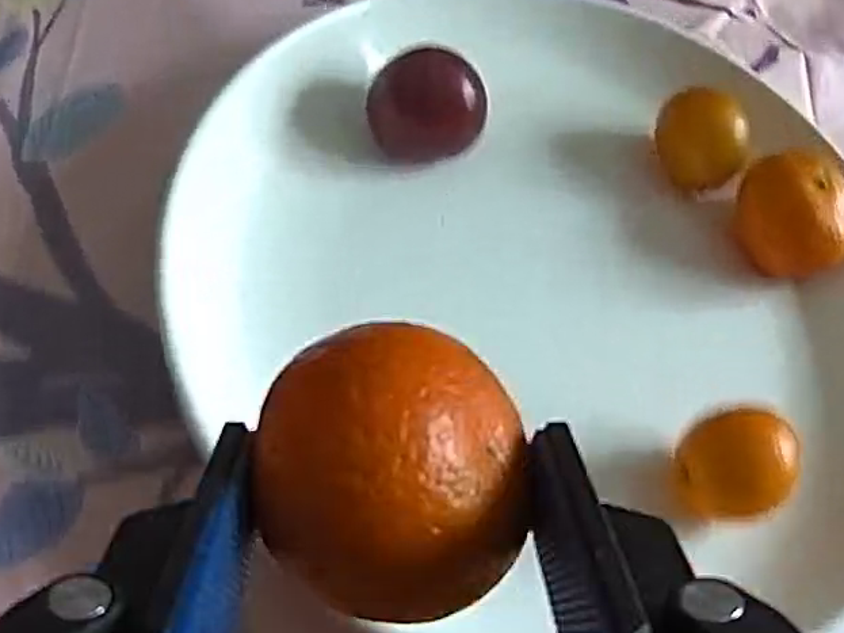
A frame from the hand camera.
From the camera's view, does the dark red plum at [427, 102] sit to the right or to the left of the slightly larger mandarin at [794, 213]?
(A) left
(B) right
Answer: (A)
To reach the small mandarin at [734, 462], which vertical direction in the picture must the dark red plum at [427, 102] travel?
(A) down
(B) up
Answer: (A)
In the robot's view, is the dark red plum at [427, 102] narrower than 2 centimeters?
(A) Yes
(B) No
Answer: (B)
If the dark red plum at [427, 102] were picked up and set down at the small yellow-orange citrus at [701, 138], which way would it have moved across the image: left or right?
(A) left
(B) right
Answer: (B)
